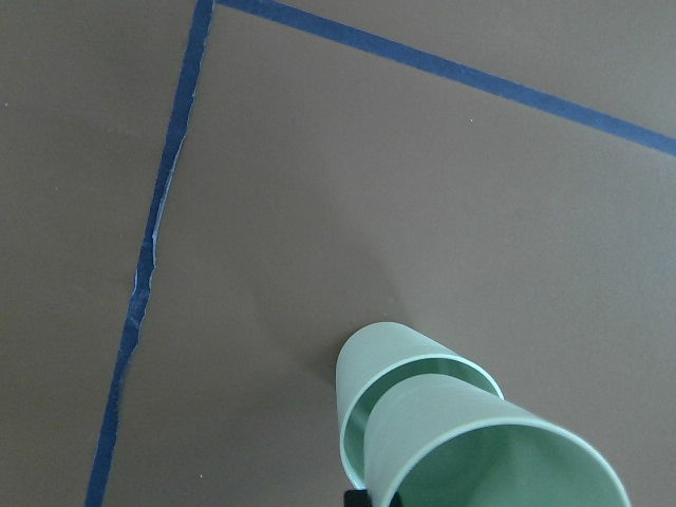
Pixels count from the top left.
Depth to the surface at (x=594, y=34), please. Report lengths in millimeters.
281 mm.
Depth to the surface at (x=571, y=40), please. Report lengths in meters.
0.280 m.
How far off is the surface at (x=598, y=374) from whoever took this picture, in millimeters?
318 mm.
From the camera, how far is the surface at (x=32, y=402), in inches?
10.5 in.
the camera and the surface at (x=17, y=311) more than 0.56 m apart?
No.
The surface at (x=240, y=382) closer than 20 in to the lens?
Yes.
